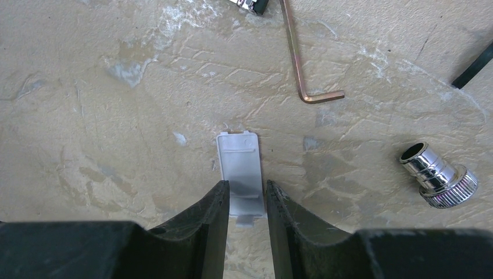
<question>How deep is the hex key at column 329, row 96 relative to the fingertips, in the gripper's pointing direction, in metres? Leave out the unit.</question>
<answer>0.02</answer>
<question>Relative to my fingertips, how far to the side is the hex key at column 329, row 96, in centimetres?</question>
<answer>4 to the right</answer>
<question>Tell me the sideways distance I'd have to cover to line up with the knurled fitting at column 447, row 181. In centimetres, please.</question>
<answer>9 to the right</answer>
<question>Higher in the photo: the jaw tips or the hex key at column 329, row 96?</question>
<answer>the hex key at column 329, row 96</answer>
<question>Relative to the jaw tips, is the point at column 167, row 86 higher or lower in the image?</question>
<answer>higher</answer>
